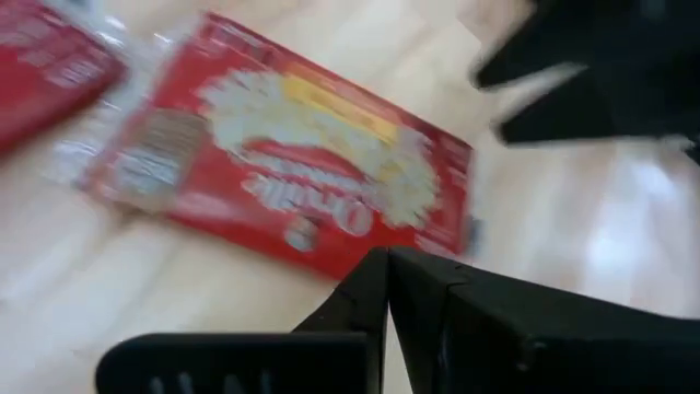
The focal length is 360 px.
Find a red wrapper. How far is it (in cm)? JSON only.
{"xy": [59, 67], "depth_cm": 14.1}
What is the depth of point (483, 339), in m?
0.050
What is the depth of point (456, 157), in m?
0.210
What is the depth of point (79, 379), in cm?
11.9
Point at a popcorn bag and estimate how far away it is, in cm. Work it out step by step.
Position in the image: (260, 152)
Endpoints: (145, 102), (467, 211)
Size in pixels = sqrt((467 - 145)^2 + (211 - 102)^2) = 340 px
Physical size ≈ 16.9 cm
Depth = focal length * physical size / size in pixels = 360 * 16.9 / 340 = 17.9 cm
